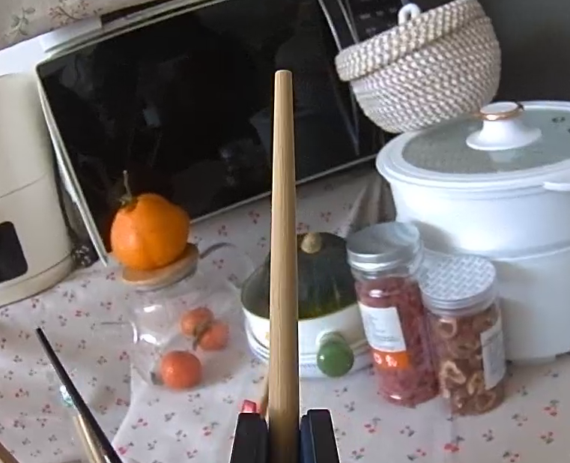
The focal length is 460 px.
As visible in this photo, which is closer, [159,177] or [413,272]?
[413,272]

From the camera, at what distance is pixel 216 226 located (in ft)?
2.305

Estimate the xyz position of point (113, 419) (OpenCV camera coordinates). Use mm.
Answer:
(-237, 256, 707)

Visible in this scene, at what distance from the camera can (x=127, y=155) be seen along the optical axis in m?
0.613

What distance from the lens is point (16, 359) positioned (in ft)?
2.158

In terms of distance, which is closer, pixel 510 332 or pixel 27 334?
pixel 510 332

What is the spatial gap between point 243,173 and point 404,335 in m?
0.325

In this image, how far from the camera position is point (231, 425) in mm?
481

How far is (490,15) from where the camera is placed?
2.464 ft

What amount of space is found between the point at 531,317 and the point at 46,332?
1.891 ft

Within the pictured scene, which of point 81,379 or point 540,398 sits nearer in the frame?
point 540,398

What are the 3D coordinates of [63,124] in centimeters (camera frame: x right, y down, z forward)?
(-24.5, -12.2, 57.7)

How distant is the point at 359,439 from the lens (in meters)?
0.428

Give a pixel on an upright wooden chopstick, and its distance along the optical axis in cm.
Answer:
(284, 253), 15.2 cm

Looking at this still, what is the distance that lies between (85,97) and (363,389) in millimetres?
424

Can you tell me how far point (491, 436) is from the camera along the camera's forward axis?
0.387 m

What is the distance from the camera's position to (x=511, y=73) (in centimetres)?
76.0

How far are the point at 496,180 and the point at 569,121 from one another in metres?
0.150
